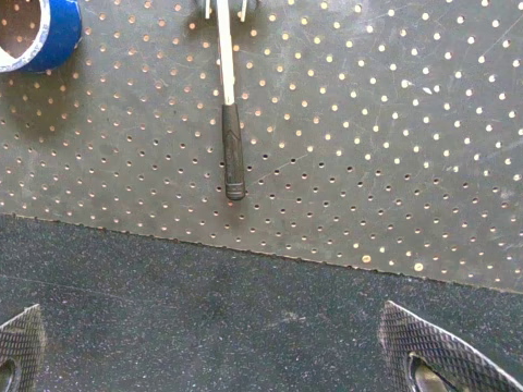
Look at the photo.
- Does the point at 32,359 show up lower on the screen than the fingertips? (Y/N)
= Y.
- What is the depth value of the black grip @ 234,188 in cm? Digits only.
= 32.6
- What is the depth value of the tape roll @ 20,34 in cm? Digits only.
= 30.8
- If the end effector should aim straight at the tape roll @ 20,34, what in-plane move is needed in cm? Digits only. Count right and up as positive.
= [-17.2, +5.4]
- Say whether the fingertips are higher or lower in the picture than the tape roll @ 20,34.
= Lower.
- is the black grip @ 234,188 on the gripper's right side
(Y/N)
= Y.
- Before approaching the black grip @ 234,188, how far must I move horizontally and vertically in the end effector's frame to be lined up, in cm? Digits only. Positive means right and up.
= [+1.6, -7.2]
